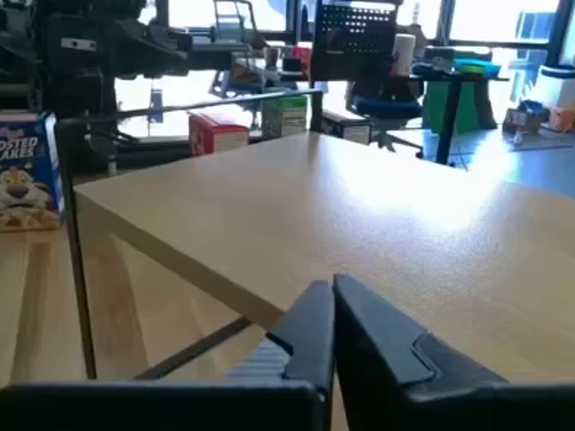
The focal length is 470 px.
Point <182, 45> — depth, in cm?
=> ~59.4 centimeters
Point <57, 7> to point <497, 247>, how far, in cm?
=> ~58.3 centimeters
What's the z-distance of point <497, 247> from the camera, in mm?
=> ~204 millimeters
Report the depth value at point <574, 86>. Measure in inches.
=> ~171.7 inches
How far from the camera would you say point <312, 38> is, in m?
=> ~2.423 meters
